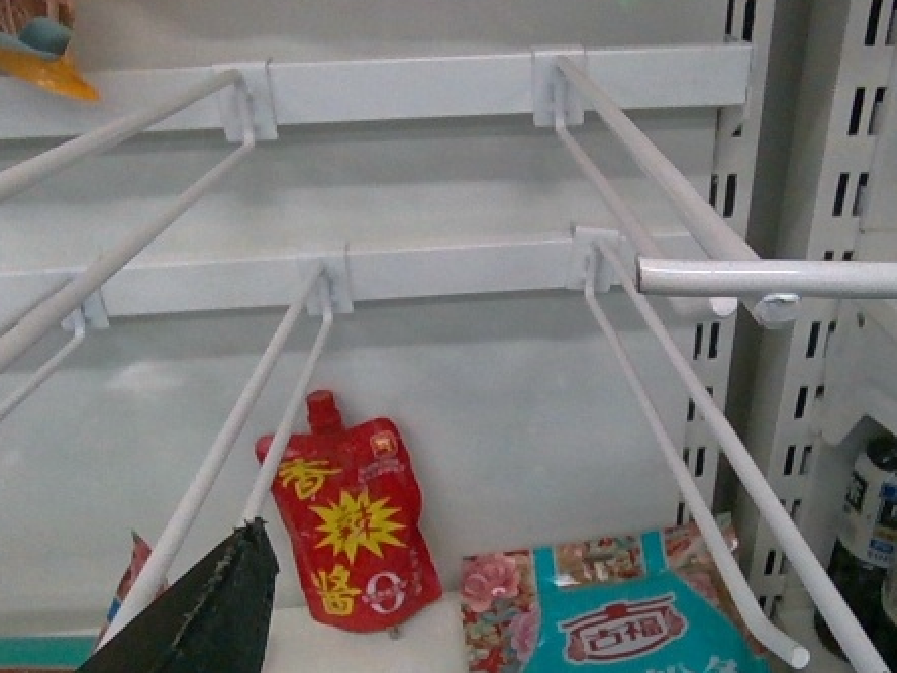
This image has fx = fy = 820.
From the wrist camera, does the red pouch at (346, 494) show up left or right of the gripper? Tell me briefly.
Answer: I'm going with left.
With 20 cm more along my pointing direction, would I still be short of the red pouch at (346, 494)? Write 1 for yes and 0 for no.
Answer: 1
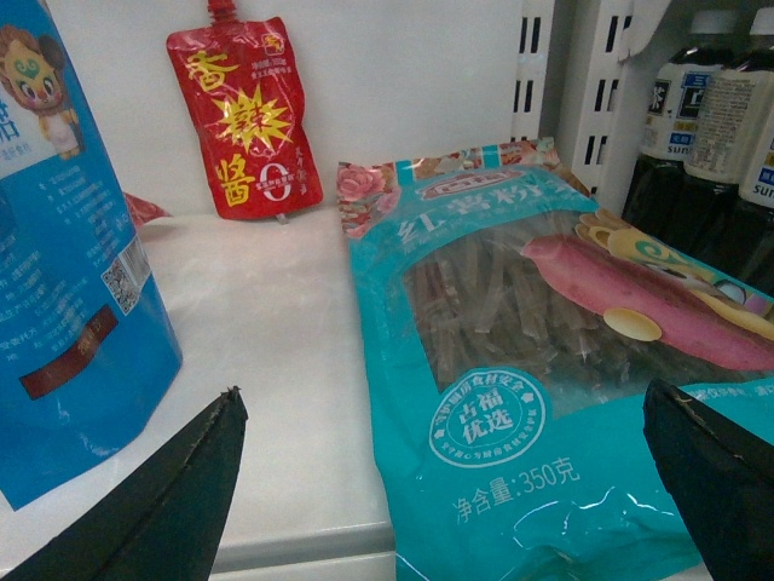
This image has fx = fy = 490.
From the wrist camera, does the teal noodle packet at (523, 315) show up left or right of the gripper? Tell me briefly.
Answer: I'm going with right.
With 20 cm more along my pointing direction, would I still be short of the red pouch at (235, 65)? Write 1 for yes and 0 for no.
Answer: 1
